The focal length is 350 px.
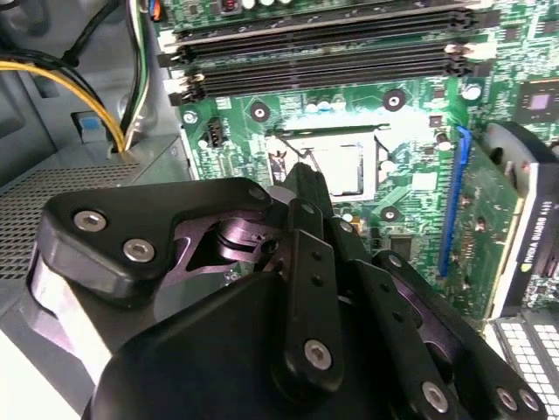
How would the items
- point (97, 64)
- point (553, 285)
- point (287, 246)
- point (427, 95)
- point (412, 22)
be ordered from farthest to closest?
point (553, 285) → point (97, 64) → point (427, 95) → point (412, 22) → point (287, 246)

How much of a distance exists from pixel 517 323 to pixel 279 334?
0.257m

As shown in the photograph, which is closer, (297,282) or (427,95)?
(297,282)

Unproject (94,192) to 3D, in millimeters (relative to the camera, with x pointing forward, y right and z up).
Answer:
(80, -43, 4)

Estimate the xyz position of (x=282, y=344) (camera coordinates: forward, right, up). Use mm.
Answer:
(65, 1, -25)

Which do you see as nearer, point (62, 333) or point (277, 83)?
point (62, 333)

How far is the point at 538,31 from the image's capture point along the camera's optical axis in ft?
0.527

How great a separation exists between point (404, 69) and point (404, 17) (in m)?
0.024

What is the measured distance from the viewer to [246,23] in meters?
0.173

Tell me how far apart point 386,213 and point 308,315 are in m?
0.171

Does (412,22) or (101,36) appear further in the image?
(101,36)

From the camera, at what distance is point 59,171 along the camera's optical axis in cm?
20.4

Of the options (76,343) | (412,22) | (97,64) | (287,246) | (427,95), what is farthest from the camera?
(97,64)

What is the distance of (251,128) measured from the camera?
21.0 centimetres

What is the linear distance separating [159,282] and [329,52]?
0.500 feet

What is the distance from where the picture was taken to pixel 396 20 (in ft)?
0.530

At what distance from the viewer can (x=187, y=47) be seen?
0.579 feet

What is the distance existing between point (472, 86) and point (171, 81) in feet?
0.516

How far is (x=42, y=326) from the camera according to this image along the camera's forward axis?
0.082m

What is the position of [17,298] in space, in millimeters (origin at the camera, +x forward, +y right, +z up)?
(114, -87, -30)

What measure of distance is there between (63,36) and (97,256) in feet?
0.666

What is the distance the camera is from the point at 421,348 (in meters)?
0.078

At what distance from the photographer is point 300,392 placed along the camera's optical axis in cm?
6.0
